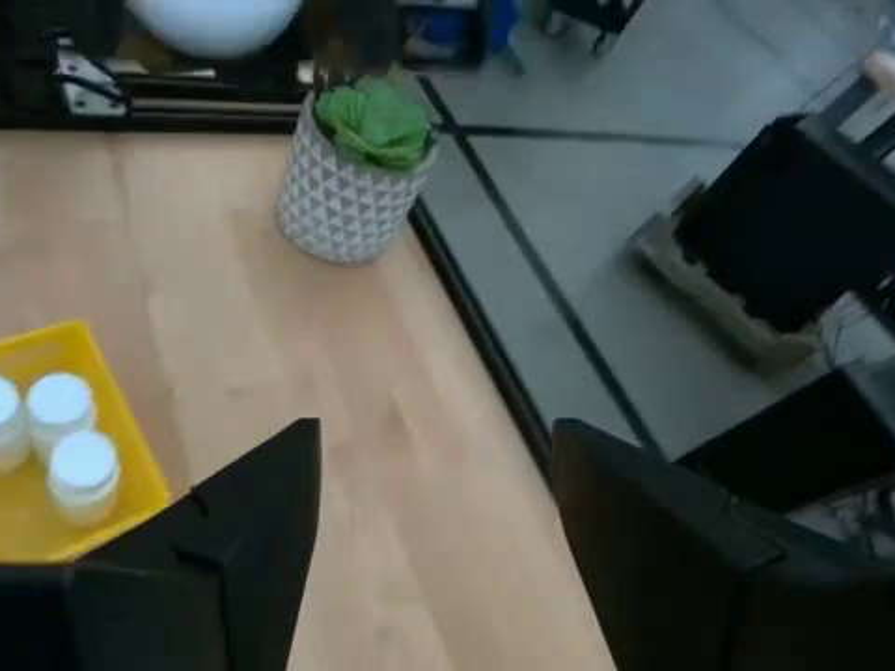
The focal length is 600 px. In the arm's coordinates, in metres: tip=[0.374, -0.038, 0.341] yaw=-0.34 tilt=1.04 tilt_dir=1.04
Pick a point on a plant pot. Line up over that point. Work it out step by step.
Plant pot: pixel (344, 187)
Spot straight below the gripper: below the picture
Gap right in the picture ≈ 0.037 m
Gap up in the picture ≈ 0.374 m
Picture right, in the arm's axes = (cos(yaw), sin(yaw)) = (cos(-0.34), sin(-0.34)) = (0.943, -0.333)
Picture up, in the arm's axes = (-sin(yaw), cos(yaw)) = (0.333, 0.943)
Move = gap right · picture right + gap up · picture up = 0.037 · (0.943, -0.333) + 0.374 · (0.333, 0.943) = (0.159, 0.340) m
Target = tip + move = (0.374, -0.038) + (0.159, 0.340) = (0.533, 0.302) m
Length of the move = √(0.159² + 0.340²) = 0.375 m
Lined up to begin with (within 0.02 m)? 0.375 ≥ 0.02, so no
